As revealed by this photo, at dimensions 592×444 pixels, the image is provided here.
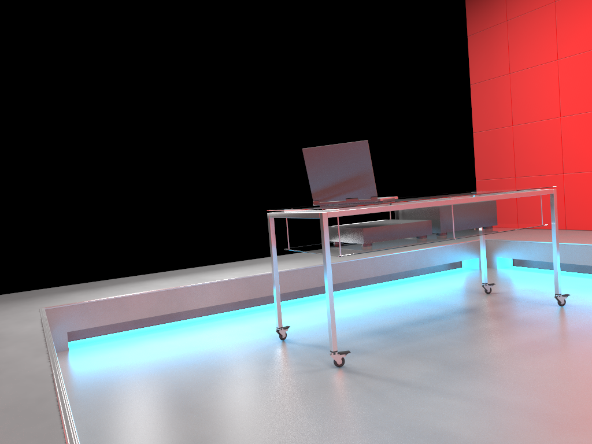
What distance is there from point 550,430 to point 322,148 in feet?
4.74

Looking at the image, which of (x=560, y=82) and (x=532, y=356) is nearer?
(x=532, y=356)

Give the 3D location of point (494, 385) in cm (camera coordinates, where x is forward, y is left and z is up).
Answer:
(189, -73, -60)

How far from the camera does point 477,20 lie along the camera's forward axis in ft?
17.1

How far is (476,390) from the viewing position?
1864mm

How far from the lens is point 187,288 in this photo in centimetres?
314

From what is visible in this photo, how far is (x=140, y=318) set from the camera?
3.01 m

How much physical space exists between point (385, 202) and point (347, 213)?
0.29 metres

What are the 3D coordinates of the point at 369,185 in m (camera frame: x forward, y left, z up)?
(2.34, -0.33, 0.17)

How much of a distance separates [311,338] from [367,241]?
24.4 inches

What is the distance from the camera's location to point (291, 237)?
4385mm

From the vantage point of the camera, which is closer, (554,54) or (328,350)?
(328,350)

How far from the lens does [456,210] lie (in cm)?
274

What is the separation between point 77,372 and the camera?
2.42m

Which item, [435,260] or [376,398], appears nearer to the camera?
[376,398]

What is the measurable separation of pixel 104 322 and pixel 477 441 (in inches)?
84.8

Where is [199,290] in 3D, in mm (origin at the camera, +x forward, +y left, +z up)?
(3183, 598, -425)

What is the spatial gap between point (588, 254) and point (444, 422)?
2543 mm

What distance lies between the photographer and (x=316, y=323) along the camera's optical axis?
2.99 m

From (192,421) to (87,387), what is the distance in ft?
2.28

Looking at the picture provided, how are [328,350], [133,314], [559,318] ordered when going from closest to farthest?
[328,350]
[559,318]
[133,314]

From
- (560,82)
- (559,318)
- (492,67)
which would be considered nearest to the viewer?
(559,318)

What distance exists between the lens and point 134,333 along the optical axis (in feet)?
10.1
